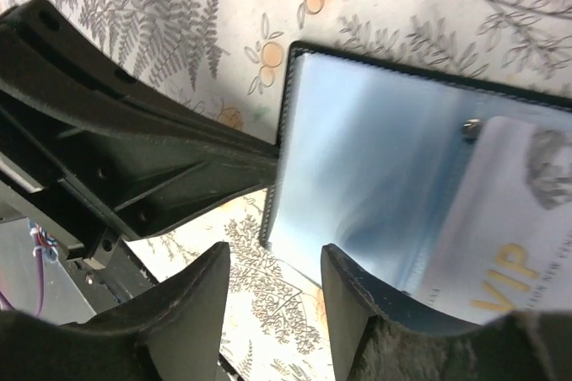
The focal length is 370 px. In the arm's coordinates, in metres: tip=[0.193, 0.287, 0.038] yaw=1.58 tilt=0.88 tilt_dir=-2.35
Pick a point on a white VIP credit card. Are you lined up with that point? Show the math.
White VIP credit card: pixel (532, 253)
Where the gripper would land if it went straight down: (316, 231)
Gap right in the picture ≈ 0.083 m
Gap up in the picture ≈ 0.014 m (measured parallel to the ground, though from here the point appears below the landing spot)
Picture right, in the arm's axes = (cos(yaw), sin(yaw)) = (cos(1.58), sin(1.58)) = (-0.009, 1.000)
Picture up, in the arm's axes = (-sin(yaw), cos(yaw)) = (-1.000, -0.009)
Move = gap right · picture right + gap up · picture up = 0.083 · (-0.009, 1.000) + 0.014 · (-1.000, -0.009) = (-0.015, 0.083) m
Target = tip + move = (0.193, 0.287) + (-0.015, 0.083) = (0.178, 0.370) m
Distance to move = √((-0.015)² + 0.083²) = 0.084 m
Lined up (within 0.02 m)? 0.084 ≥ 0.02, so no
